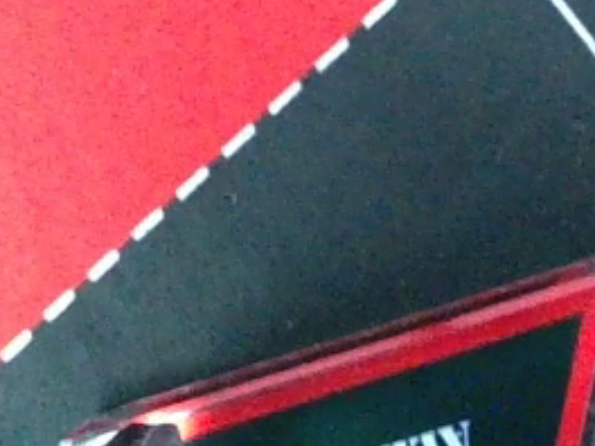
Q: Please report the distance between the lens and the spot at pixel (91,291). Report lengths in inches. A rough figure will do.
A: Approximately 4 in.
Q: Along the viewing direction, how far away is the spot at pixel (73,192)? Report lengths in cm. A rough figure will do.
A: 11 cm, roughly.
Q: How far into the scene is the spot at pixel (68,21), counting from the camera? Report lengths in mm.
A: 109 mm from the camera.
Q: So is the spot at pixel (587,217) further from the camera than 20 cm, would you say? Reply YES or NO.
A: NO.
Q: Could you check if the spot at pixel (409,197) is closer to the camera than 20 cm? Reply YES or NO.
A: YES.
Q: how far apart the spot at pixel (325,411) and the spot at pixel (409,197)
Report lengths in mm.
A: Somewhere around 27 mm.
